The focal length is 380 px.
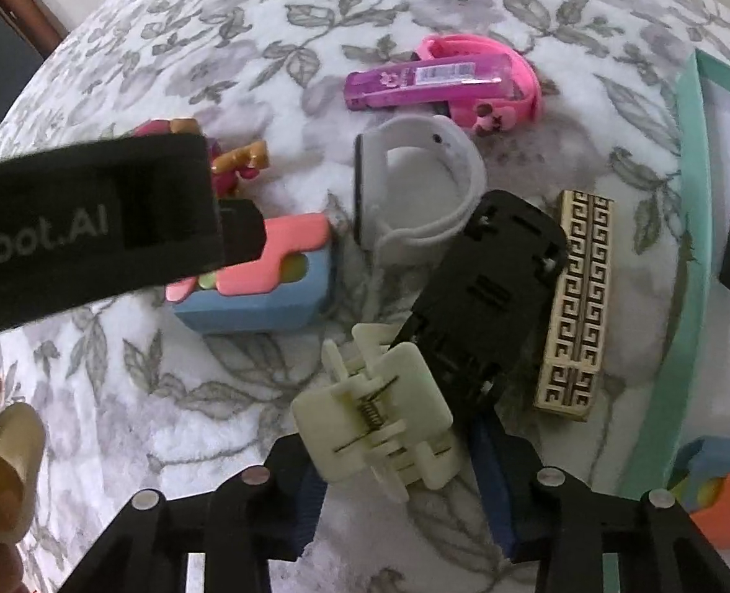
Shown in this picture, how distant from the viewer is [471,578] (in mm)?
103

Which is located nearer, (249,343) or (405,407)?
(405,407)

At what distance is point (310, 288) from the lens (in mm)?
126

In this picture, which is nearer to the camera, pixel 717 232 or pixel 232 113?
pixel 717 232

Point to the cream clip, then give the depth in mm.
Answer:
(380,425), 87 mm

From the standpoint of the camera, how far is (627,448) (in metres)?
0.104

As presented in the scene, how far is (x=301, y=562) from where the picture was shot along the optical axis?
117 mm

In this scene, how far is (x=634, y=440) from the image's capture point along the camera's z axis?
0.340 feet

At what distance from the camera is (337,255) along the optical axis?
0.137 metres

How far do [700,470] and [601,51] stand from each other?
21.1 cm

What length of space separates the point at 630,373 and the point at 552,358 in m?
0.039

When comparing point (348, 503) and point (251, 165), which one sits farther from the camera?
point (251, 165)

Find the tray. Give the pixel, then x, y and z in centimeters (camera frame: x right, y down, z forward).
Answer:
(696,239), at (11.6, -2.1, 9.5)

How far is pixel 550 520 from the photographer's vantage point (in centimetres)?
6.0

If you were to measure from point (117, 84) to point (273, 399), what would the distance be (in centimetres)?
31.5

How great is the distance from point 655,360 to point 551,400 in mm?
52

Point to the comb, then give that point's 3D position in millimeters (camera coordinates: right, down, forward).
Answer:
(575, 301), at (66, 1, 107)

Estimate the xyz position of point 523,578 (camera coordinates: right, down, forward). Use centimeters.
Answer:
(5.3, 10.0, 9.9)

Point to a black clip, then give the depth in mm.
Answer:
(485, 270), 105 mm

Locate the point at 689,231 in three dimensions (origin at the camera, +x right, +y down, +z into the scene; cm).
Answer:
(12.0, -2.5, 10.3)

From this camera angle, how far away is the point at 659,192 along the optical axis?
125 mm
